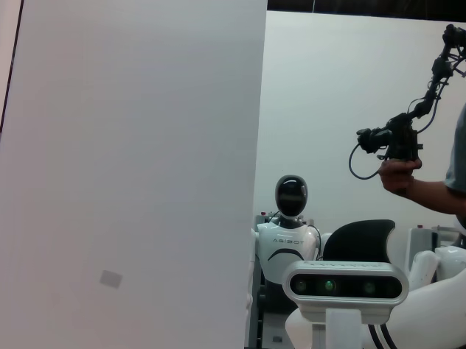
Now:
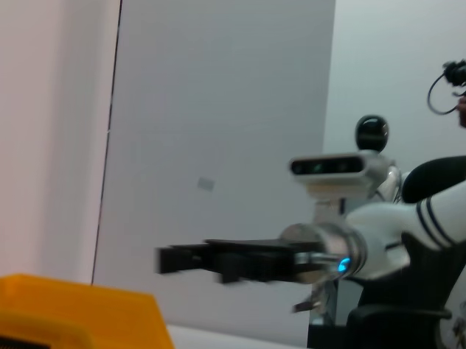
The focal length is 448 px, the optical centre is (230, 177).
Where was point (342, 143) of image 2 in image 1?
[262, 202]
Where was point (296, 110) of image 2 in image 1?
[221, 189]
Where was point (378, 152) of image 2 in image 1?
[298, 213]
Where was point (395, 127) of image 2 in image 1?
[312, 186]
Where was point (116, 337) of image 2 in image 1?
out of view
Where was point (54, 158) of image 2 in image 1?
out of view
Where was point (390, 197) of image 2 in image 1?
[311, 259]
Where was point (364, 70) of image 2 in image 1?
[281, 129]
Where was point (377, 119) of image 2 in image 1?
[296, 180]
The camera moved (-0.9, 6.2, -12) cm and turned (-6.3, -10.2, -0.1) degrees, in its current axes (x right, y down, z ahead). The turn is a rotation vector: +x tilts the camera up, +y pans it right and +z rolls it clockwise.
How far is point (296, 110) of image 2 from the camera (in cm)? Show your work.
In image 1: (221, 189)
Lens distortion: small
Corrected for the turn = (221, 189) rotated by (6.3, 10.2, 0.1) degrees = (302, 139)
Shift in y = 139 - 110 = 29 px
Pixels from centre = 139 - 177 = -38 px
Depth = (focal length · move down - pixels from centre · move ahead) / shift = (448 · 6.2 - (-38) · (-12)) / 29 = (2777.6 - 456) / 29 = 2321.6 / 29 = 80.1 cm
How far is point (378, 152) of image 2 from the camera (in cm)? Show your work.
In image 1: (298, 213)
Lens distortion: small
Corrected for the turn = (298, 213) rotated by (6.3, 10.2, 0.1) degrees = (383, 164)
Shift in y = 164 - 152 = 12 px
Pixels from centre = 164 - 177 = -13 px
Depth = (focal length · move down - pixels from centre · move ahead) / shift = (448 · 6.2 - (-13) · (-12)) / 12 = (2777.6 - 156) / 12 = 2621.6 / 12 = 218.5 cm
